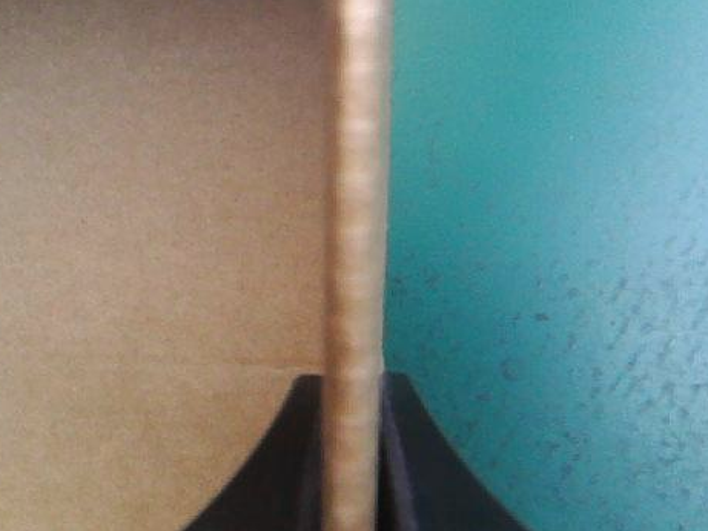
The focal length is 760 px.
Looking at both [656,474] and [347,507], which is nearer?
[347,507]

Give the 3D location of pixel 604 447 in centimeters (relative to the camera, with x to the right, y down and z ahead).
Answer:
(9.1, 6.6, 28.2)

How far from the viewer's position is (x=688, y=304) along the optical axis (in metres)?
0.284

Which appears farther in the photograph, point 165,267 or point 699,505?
point 699,505

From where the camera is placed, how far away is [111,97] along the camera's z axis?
0.536 ft

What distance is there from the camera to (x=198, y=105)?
0.162 metres

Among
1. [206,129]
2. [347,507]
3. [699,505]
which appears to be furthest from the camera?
[699,505]

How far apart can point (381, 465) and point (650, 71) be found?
0.893 feet

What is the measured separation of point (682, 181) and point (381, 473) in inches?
9.70

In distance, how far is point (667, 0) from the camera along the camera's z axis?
0.319 meters

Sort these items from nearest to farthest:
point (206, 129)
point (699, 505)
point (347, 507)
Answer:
1. point (347, 507)
2. point (206, 129)
3. point (699, 505)

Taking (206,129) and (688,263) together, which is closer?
(206,129)

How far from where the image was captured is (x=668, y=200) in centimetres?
29.7

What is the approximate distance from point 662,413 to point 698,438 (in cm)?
1.3

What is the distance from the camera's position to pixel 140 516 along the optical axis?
18.3 cm

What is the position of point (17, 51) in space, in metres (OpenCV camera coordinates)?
(-0.074, -0.047, 0.165)

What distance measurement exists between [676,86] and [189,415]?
0.786 ft

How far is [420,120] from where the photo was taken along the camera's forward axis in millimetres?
345

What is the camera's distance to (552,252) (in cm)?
30.8

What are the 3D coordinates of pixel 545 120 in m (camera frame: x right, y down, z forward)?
(0.082, -0.062, 0.324)

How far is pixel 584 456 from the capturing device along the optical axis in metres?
0.283

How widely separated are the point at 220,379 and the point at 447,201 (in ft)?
0.594

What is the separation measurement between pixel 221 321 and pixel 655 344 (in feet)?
0.596
